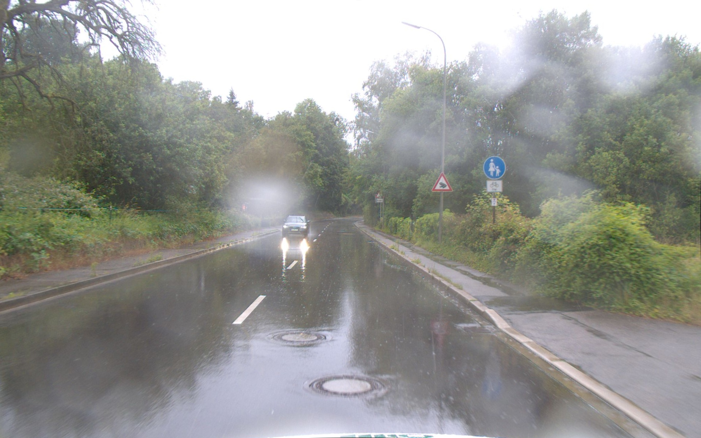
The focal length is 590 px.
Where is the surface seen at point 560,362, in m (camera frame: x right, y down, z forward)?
(2.19, 1.51, 6.34)

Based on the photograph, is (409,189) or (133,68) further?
(409,189)

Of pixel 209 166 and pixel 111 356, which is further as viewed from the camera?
pixel 209 166

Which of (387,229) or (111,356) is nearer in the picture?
(111,356)

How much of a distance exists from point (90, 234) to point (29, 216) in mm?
2755

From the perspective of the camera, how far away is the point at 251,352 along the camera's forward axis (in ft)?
22.0

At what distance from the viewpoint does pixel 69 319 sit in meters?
14.7

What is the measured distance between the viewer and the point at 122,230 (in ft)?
63.5

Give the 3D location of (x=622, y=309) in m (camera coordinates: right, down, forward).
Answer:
(3.99, 1.35, 8.85)

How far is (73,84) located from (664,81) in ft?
102

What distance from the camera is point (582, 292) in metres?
9.82

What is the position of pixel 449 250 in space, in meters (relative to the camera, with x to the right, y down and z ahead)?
(3.44, 1.25, 21.72)

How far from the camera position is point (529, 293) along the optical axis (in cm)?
1127

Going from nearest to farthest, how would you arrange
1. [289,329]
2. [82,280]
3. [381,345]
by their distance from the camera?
[381,345], [289,329], [82,280]

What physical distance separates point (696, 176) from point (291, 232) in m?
26.0

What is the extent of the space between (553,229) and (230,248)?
1900 centimetres

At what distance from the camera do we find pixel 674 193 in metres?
32.2

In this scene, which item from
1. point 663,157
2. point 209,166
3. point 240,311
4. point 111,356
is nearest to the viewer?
point 240,311

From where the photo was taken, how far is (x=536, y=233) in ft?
40.8

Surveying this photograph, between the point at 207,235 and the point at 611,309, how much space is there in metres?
24.6

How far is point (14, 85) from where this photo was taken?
61.0ft

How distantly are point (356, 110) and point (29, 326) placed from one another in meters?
59.3

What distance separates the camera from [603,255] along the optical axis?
9440 mm
